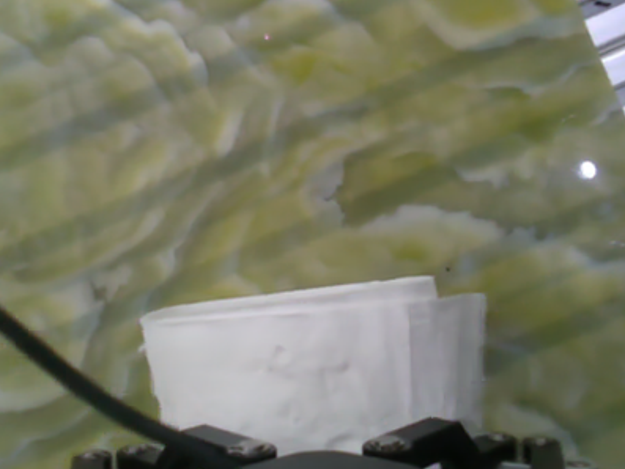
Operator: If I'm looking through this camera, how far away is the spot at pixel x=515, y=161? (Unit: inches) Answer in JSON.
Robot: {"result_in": 11.7}
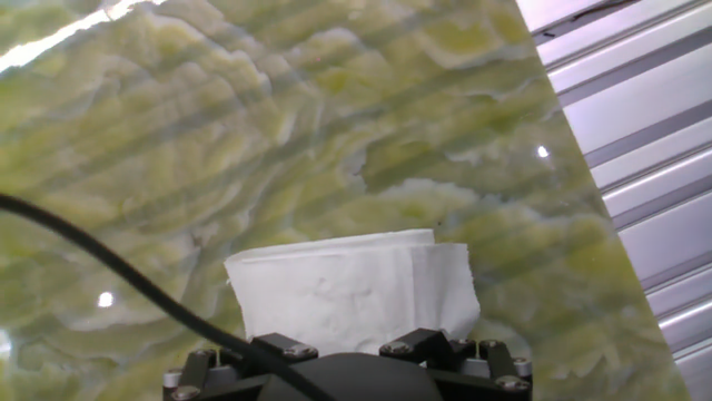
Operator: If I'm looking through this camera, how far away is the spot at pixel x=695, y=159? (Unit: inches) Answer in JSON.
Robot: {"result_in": 11.6}
